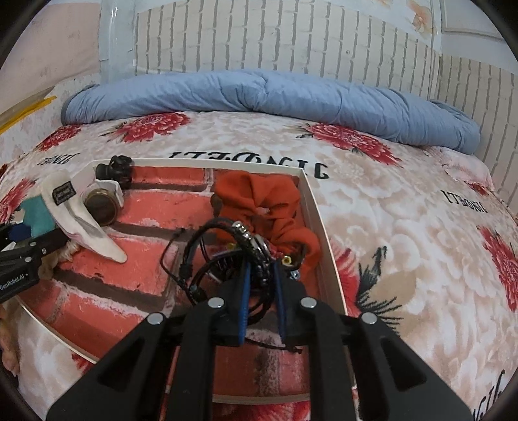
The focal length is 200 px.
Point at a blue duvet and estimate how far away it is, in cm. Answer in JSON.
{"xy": [394, 116], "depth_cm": 51.3}
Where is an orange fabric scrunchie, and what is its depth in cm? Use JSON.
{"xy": [243, 192], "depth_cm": 15.8}
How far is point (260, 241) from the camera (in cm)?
12.0
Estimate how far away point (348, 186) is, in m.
0.286
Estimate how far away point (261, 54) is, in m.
0.768
